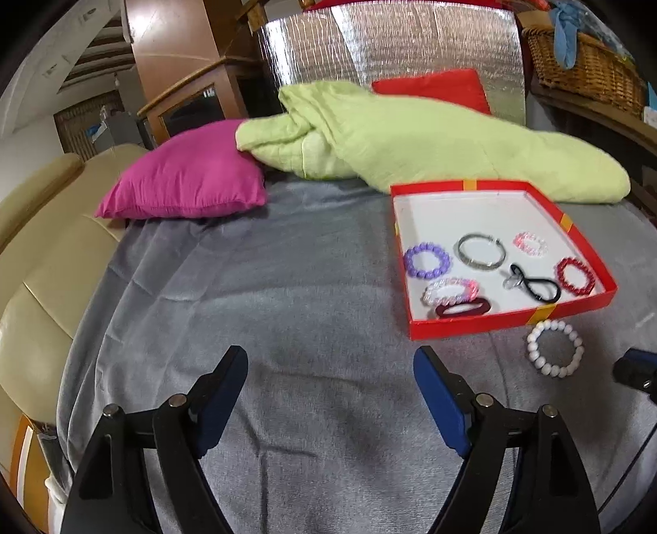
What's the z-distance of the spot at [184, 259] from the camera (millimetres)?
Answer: That's 440 mm.
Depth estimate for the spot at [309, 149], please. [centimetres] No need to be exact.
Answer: About 40 cm from the camera.
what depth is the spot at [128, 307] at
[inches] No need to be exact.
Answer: It's roughly 13 in from the lens.
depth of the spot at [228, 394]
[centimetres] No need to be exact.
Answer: Maybe 8 cm.
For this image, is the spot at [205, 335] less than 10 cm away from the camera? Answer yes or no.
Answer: no
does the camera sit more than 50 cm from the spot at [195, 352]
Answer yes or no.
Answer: no
